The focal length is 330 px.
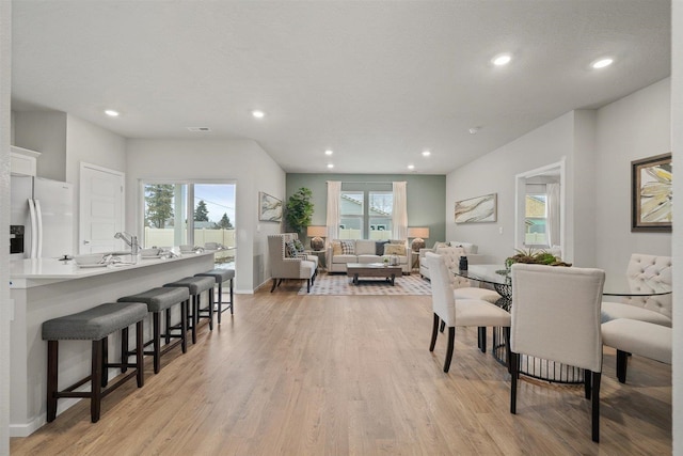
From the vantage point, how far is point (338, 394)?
2.27m

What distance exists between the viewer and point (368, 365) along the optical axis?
275 cm

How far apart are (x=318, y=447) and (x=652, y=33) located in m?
3.72

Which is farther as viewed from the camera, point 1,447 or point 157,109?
point 157,109

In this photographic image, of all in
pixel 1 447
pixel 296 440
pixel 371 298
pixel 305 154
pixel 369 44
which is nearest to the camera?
pixel 1 447

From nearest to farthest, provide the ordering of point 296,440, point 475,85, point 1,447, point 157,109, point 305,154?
point 1,447
point 296,440
point 475,85
point 157,109
point 305,154

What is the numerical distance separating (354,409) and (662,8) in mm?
3357

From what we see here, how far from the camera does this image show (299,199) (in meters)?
8.68

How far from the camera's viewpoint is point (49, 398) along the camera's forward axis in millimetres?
1909

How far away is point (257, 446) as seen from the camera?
1.73 metres

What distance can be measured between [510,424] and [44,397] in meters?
2.72

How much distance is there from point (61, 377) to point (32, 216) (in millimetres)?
2582

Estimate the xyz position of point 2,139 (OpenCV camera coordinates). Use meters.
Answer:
(-0.77, -0.20, 0.75)

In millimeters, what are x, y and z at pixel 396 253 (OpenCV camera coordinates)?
(1356, 632, 8141)

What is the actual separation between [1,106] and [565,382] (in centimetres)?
320

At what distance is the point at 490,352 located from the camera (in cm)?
307

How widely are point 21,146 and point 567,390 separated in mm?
6642

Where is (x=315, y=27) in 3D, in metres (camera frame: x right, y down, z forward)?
(-0.20, -1.50, 2.47)

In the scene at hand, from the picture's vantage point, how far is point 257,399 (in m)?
2.20

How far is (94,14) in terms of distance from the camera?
235 centimetres

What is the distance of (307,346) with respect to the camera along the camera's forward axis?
3.19 metres

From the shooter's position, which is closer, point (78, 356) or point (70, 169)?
point (78, 356)

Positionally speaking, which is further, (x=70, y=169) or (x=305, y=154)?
(x=305, y=154)
